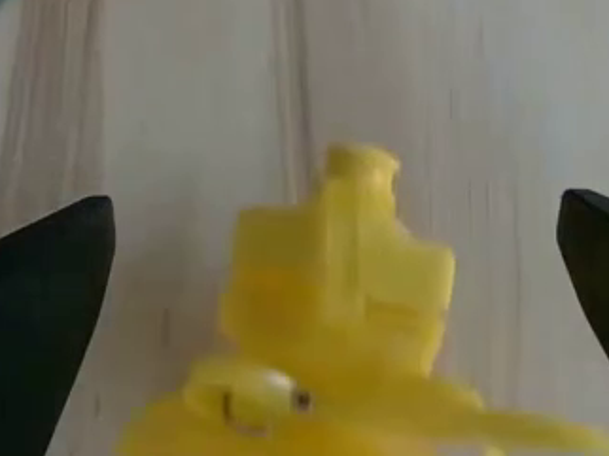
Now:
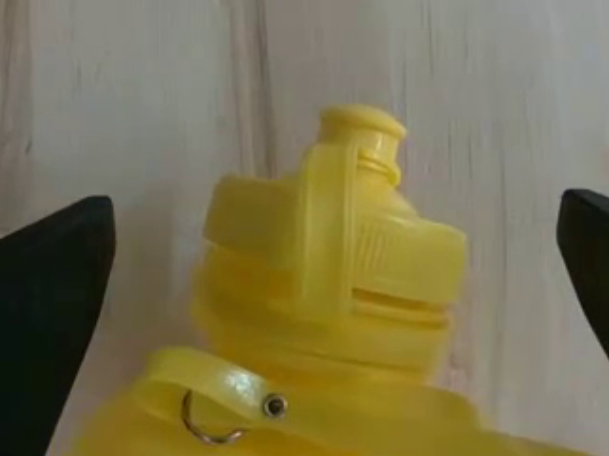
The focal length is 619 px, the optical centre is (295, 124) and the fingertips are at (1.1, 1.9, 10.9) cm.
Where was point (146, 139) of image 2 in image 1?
[201, 174]
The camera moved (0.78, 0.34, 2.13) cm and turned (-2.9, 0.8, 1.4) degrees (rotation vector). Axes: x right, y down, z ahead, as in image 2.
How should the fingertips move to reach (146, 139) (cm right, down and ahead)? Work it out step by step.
Match in image 1: (201, 174)
Lens distortion: small
With the camera's turn undone = (201, 174) rotated by (2.9, -0.8, -1.4) degrees = (193, 145)
Parallax in x = 193 - 146 = 47 px
Pixels from centre = 193 - 295 = -102 px
Depth = (focal length · move right - pixels from centre · move ahead) / parallax = (619 · 0.78 - (-102) · 2.13) / 47 = (482.82 - (-217.26)) / 47 = 700.08 / 47 = 14.9 cm
Right of the camera = (x - centre x) · depth / focal length = (146 - 295) · 14.9 / 619 = -3.6 cm
Down from the camera = (y - centre y) · depth / focal length = (139 - 124) · 14.9 / 619 = 0.4 cm
From the fingertips = (right, down, depth) - fingertips = (-3.6, 0.4, 14.9) - (1.1, 1.9, 10.9) = (-4.7, -1.5, 4.0) cm
If I closed now, would that point be between the fingertips? no
